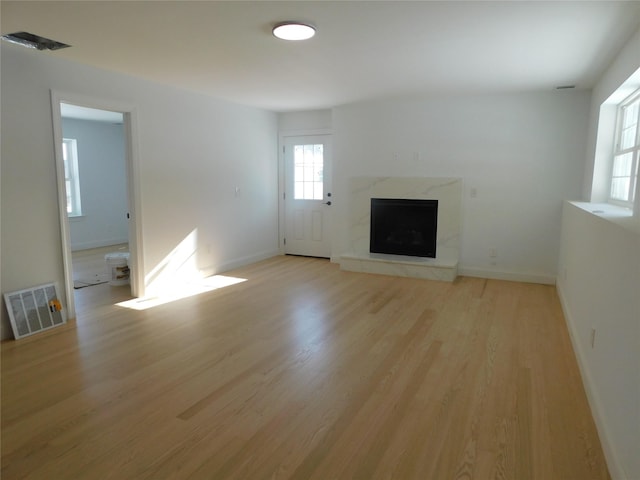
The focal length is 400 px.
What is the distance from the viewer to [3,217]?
10.8 ft

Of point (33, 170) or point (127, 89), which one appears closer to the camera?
point (33, 170)

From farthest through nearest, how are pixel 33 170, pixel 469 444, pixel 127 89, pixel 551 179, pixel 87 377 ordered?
pixel 551 179 → pixel 127 89 → pixel 33 170 → pixel 87 377 → pixel 469 444

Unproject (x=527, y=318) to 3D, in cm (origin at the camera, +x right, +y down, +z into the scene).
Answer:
(202, 76, 392)

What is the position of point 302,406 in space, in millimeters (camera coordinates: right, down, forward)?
(-104, 994, 2402)

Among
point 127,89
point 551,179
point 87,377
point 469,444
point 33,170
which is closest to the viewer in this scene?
point 469,444

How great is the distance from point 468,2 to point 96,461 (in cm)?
316

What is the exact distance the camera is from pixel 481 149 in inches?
209

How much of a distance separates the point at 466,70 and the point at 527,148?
1.76 m

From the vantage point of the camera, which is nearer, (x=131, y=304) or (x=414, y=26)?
(x=414, y=26)

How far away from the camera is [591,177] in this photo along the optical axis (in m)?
4.17

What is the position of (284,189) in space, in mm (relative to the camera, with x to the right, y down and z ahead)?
(-615, -875, 6969)

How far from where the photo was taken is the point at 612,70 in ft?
11.6

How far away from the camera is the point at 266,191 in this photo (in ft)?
22.1

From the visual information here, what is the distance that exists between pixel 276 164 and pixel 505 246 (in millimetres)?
3829

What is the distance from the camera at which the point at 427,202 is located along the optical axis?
562 cm

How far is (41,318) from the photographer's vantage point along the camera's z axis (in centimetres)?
354

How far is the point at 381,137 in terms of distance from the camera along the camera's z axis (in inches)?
231

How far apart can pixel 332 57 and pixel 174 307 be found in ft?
9.60

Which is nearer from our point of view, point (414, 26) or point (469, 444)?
point (469, 444)

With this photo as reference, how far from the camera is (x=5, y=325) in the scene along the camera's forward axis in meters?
3.37

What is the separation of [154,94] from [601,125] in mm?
4713

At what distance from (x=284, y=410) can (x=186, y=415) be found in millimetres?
559
